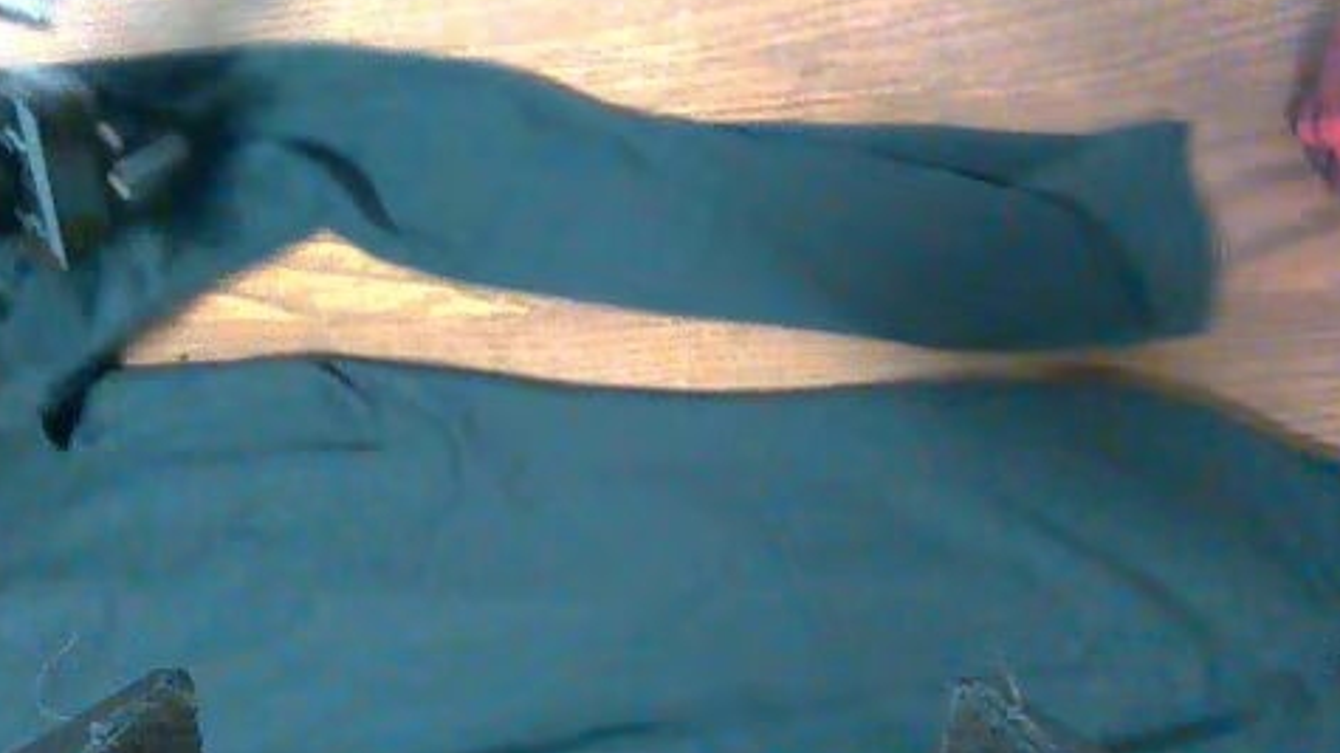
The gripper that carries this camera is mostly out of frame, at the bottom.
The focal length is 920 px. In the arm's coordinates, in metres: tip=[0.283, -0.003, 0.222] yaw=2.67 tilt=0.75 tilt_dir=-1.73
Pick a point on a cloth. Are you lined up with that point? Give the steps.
Cloth: at (480, 576)
Spot straight below the gripper: (758, 702)
Gap right in the image ≈ -0.100 m
Gap up in the image ≈ 0.044 m
Image right, in the arm's axes = (cos(yaw), sin(yaw)) = (cos(2.67), sin(2.67)) = (-0.891, 0.454)
Image up, in the arm's axes = (-sin(yaw), cos(yaw)) = (-0.454, -0.891)
Move = gap right · image right + gap up · image up = -0.100 · (-0.891, 0.454) + 0.044 · (-0.454, -0.891) = (0.069, -0.085) m
Target = tip + move = (0.283, -0.003) + (0.069, -0.085) = (0.352, -0.088) m
Distance to move = √(0.069² + (-0.085)²) = 0.109 m
Lined up (within 0.02 m)? 0.109 ≥ 0.02, so no
